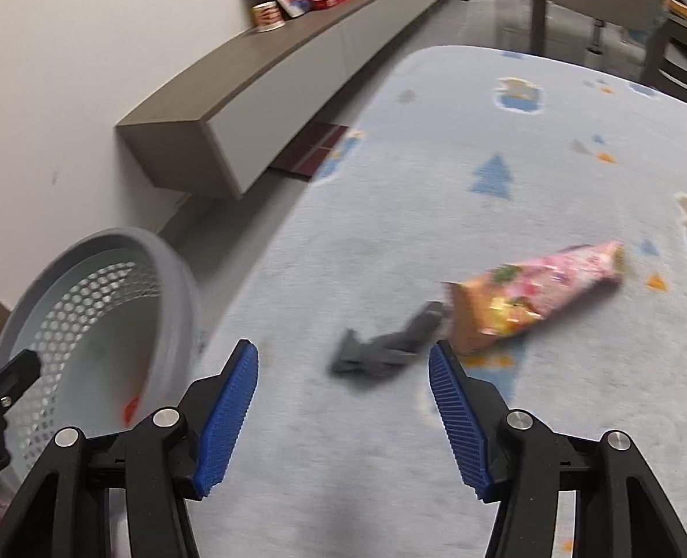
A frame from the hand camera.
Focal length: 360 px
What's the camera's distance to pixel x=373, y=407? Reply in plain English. Pixel x=373, y=407 lies at roughly 17.7 cm from the camera.
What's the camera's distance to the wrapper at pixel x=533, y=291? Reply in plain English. The wrapper at pixel x=533, y=291 lies at roughly 17.1 cm from the camera.
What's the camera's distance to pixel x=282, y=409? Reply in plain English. Pixel x=282, y=409 lies at roughly 18.3 cm from the camera.
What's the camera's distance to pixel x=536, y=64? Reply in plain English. Pixel x=536, y=64 lies at roughly 36.2 cm from the camera.
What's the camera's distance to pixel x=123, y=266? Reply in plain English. Pixel x=123, y=266 lies at roughly 30.5 cm from the camera.
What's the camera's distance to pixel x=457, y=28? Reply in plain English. Pixel x=457, y=28 lies at roughly 165.1 cm from the camera.
